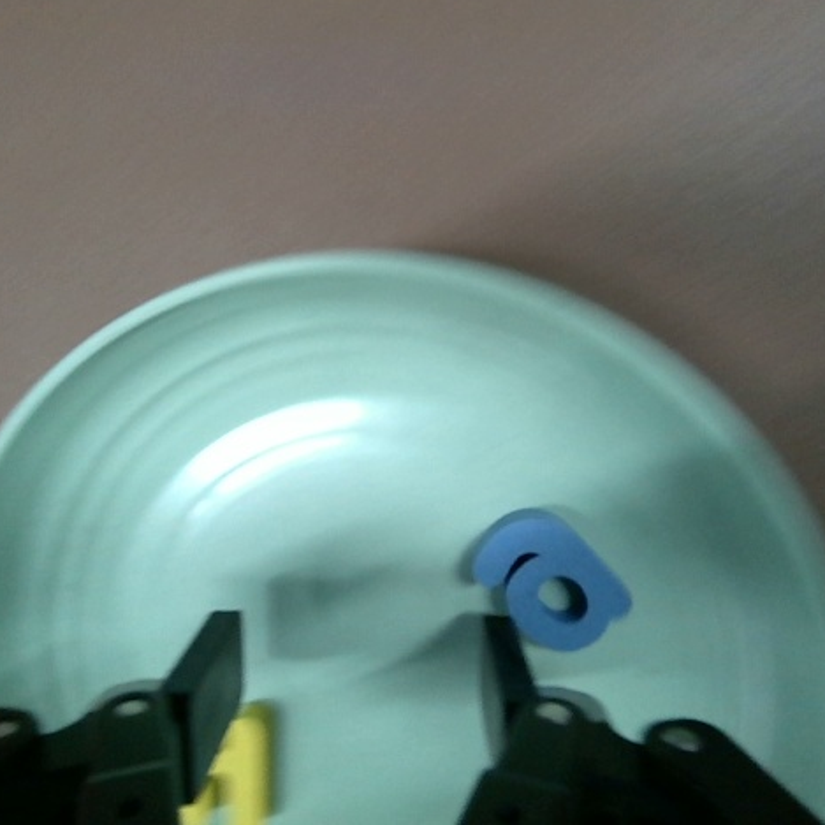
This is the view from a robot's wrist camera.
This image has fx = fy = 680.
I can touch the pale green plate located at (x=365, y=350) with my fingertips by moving 0.2 cm right, 7.6 cm up and 0.3 cm back.
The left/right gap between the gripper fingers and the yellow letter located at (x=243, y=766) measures 2.9 cm left.
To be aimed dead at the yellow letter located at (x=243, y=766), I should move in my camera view down.
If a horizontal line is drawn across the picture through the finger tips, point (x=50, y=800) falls below it.
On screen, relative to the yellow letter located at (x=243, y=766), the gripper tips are higher.
